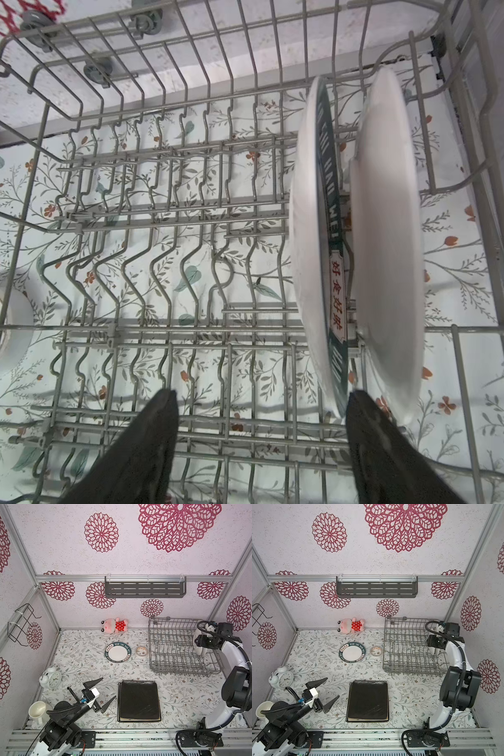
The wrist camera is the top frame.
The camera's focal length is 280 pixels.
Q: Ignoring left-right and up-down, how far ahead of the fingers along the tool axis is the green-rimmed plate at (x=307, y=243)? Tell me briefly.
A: 0.030 metres ahead.
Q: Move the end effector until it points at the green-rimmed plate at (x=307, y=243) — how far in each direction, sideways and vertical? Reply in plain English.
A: Needs 0.018 metres right and 0.042 metres up to point at the green-rimmed plate at (x=307, y=243).
